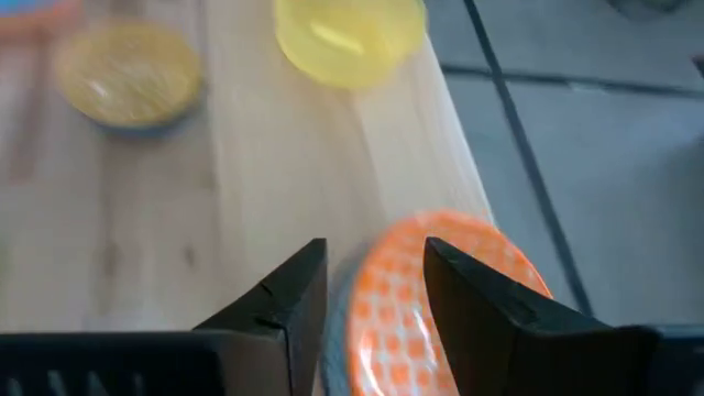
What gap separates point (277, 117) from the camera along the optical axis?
9.89 inches

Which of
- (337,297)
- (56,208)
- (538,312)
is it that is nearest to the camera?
(538,312)

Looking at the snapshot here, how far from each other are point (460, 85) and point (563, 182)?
2.168 feet

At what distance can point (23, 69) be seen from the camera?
0.361 m

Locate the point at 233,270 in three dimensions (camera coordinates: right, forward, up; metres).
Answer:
(-0.066, 0.205, -0.041)

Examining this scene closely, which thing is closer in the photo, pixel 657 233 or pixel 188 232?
pixel 188 232

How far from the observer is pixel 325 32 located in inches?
11.28

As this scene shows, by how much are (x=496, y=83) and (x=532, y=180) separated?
21.07 inches

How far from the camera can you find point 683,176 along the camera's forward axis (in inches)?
75.20

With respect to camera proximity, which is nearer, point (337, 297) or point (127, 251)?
point (337, 297)

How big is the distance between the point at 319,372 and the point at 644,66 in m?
2.824

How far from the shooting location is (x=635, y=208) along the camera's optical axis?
172.5 centimetres

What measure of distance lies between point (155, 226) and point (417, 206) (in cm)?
24.9

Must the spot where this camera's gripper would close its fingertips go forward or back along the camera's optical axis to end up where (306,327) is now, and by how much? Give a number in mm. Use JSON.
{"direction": "back", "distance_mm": 40}

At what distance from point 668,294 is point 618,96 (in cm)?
109.8

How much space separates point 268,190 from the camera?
22.9cm

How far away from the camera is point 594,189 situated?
5.573 feet

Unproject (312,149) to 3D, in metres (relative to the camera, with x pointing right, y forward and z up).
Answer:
(-0.026, 0.249, 0.033)

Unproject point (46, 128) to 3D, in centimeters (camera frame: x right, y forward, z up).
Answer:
(-29.5, 34.6, 6.7)

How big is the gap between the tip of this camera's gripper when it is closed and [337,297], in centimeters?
11.4

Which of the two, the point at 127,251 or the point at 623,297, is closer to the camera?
the point at 127,251

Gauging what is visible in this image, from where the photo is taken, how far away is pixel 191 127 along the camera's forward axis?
1.273ft

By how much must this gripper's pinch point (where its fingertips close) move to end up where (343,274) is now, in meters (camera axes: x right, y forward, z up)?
(-0.014, 0.111, -0.029)

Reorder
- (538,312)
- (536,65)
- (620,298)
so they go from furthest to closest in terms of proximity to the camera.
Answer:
(536,65) → (620,298) → (538,312)

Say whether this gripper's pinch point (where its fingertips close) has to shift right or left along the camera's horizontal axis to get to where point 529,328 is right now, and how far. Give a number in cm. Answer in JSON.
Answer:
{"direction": "right", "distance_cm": 2.0}

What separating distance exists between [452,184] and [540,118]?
70.12 inches

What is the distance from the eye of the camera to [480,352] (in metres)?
0.074
